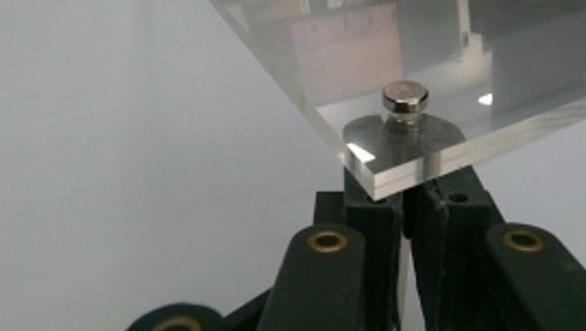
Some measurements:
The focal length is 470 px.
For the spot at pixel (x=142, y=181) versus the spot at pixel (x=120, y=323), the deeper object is the spot at pixel (x=142, y=181).
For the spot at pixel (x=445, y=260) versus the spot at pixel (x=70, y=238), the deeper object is the spot at pixel (x=70, y=238).
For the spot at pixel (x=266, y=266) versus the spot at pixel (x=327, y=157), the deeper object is the spot at pixel (x=327, y=157).
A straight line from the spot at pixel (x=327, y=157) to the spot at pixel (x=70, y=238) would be 3.2 inches long.
